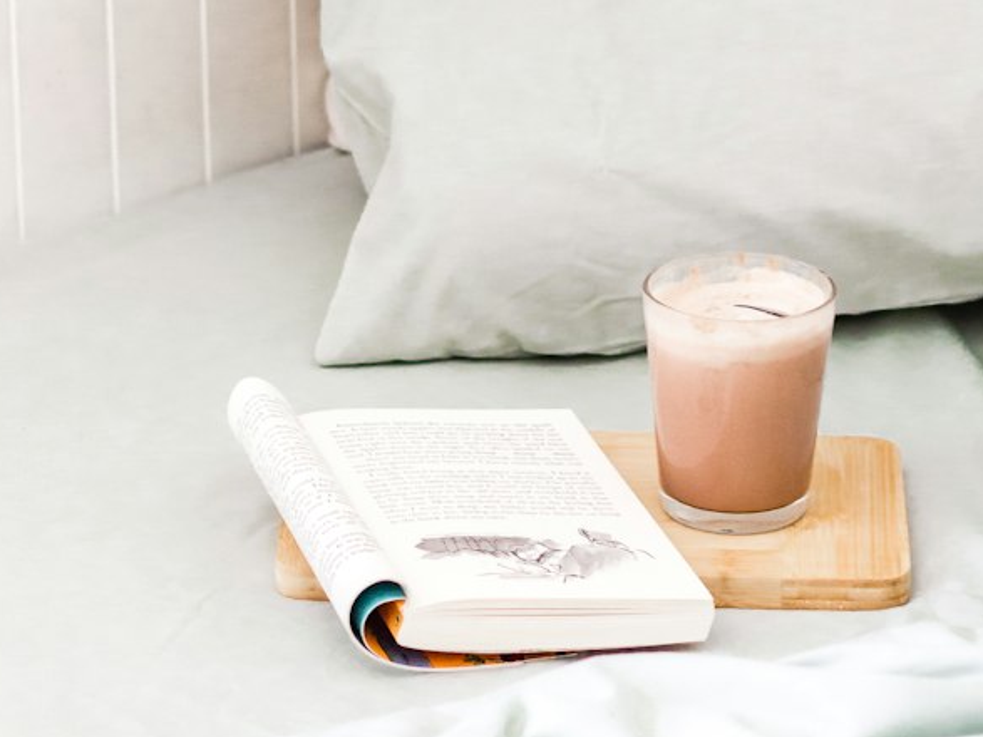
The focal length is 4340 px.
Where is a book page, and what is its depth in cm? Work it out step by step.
Location: (496, 506)
Edge pixels: (305, 421), (687, 572)
Apparent size = √((687 − 305)² + (572 − 421)²) = 411 px
Real size ≈ 17.9 cm
Distance = focal length × real size ÷ apparent size = 4340 × 17.9 ÷ 411 = 189.0 cm
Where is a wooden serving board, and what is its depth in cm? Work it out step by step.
Location: (759, 561)
Edge pixels: (277, 551), (905, 531)
Apparent size = √((905 − 277)² + (551 − 531)²) = 628 px
Real size ≈ 27.7 cm
Distance = focal length × real size ÷ apparent size = 4340 × 27.7 ÷ 628 = 191.4 cm
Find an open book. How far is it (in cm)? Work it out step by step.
Location: (471, 531)
Edge pixels: (235, 431), (712, 612)
Apparent size = √((712 − 235)² + (612 − 431)²) = 510 px
Real size ≈ 21.9 cm
Distance = focal length × real size ÷ apparent size = 4340 × 21.9 ÷ 510 = 186.4 cm
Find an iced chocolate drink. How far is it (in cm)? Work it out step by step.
Location: (737, 386)
Edge pixels: (734, 531), (739, 255)
Apparent size = √((739 − 734)² + (531 − 255)²) = 276 px
Real size ≈ 12.2 cm
Distance = focal length × real size ÷ apparent size = 4340 × 12.2 ÷ 276 = 191.8 cm
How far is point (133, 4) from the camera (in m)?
2.325
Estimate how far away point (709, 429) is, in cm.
190.5
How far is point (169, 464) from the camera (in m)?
2.012
